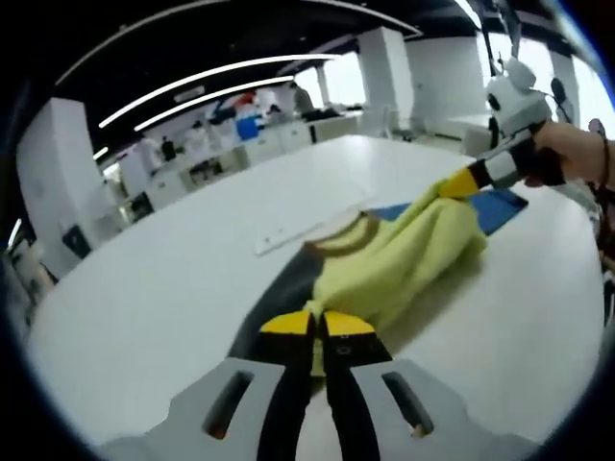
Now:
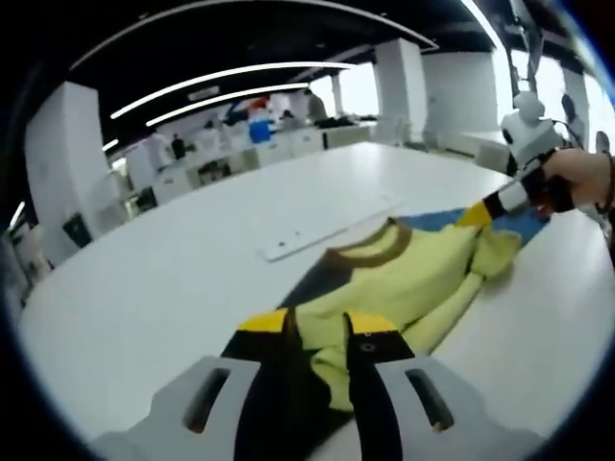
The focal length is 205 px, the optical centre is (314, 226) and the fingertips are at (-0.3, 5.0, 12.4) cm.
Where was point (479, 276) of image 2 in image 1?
[443, 264]
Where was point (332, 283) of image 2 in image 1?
[307, 275]
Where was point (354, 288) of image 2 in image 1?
[324, 279]
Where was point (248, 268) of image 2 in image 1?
[239, 264]
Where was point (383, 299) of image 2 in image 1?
[351, 289]
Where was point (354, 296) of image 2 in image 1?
[324, 287]
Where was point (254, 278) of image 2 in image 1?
[243, 272]
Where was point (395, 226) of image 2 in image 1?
[366, 218]
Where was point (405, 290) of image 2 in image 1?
[371, 279]
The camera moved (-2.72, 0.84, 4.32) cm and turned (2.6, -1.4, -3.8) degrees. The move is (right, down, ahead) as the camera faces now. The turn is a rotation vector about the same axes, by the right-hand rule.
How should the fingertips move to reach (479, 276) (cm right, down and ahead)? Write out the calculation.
In image 1: (443, 264)
Lens distortion: too large to triangulate
Depth by eye ≈ 17.3 cm
Right of the camera ≈ 18.8 cm
Down from the camera ≈ 5.7 cm
Offset = (right, down, depth) - fingertips = (18.8, 5.7, 17.3) - (-0.3, 5.0, 12.4) = (19.1, 0.7, 4.9) cm
Between the fingers? no
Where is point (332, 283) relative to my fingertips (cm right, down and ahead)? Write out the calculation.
In image 1: (307, 275)
Lens distortion: small
With the camera's turn undone = (307, 275) rotated by (-2.6, 1.4, 3.8) degrees = (308, 284)
Parallax in x = 308 - 332 = -24 px
Pixels from centre = 308 - 314 = -6 px
Depth = (focal length × move right - pixels from centre × move ahead) / parallax = (205 × (-2.72) - (-6) × 4.32) / (-24) = (-557.6 - (-25.92)) / (-24) = -531.68 / (-24) = 22.2 cm
Right of the camera ≈ 2.0 cm
Down from the camera ≈ 6.4 cm
Offset = (right, down, depth) - fingertips = (2.0, 6.4, 22.2) - (-0.3, 5.0, 12.4) = (2.3, 1.4, 9.8) cm
Between the fingers? no
